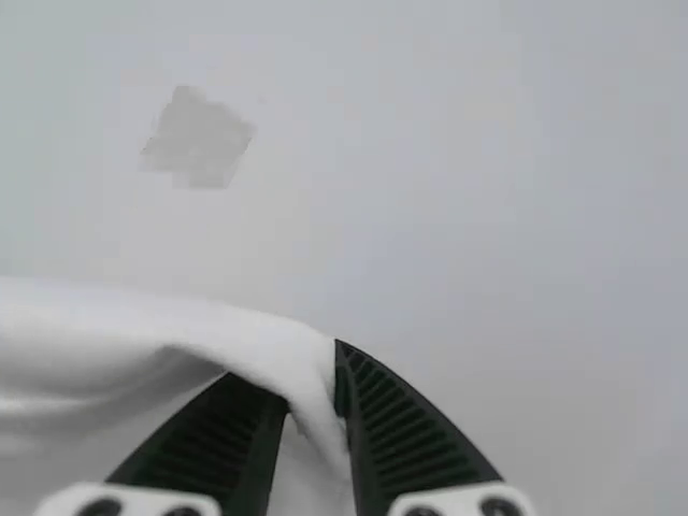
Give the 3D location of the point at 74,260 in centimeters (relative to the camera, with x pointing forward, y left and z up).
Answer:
(32.6, 18.7, -0.1)

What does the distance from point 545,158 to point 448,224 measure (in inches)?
3.65

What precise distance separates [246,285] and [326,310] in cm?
6.1

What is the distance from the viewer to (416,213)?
1.213ft

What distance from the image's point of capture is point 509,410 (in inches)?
15.94

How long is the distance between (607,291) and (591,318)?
0.03 meters

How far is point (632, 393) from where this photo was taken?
41.9 centimetres

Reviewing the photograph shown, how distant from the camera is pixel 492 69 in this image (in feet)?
1.21

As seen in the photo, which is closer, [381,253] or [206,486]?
[206,486]

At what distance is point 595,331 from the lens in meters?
0.41

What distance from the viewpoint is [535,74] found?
0.38 metres

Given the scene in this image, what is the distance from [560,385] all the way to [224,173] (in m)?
0.32

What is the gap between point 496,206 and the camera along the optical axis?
15.02 inches

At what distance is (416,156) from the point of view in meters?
0.36

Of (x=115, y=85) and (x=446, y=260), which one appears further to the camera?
(x=446, y=260)

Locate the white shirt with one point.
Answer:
[141,344]

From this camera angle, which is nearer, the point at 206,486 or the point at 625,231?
the point at 206,486

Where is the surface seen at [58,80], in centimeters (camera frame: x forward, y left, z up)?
(31.5, 19.2, 11.6)
